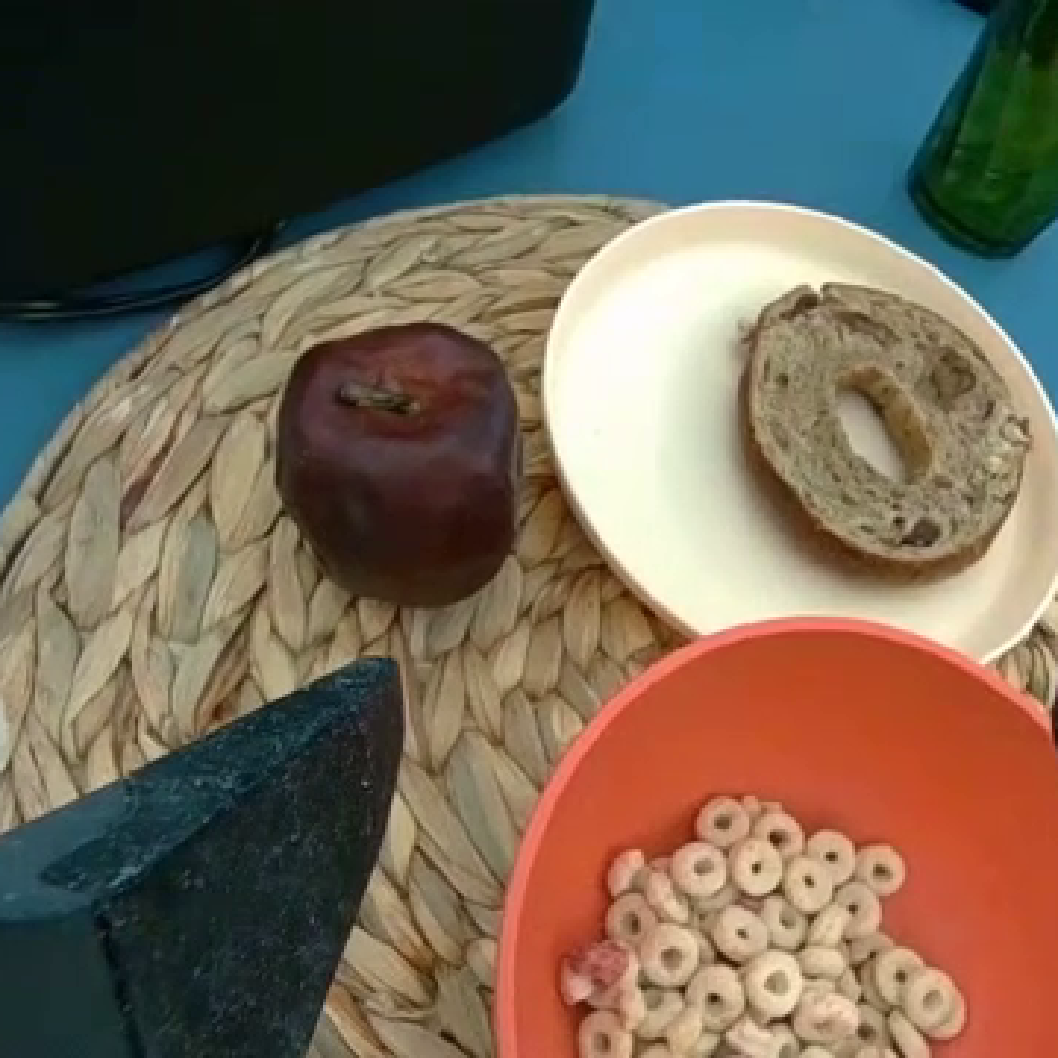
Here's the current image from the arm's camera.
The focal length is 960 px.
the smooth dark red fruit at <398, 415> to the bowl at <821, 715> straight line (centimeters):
12.4
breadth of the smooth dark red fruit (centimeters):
5.3
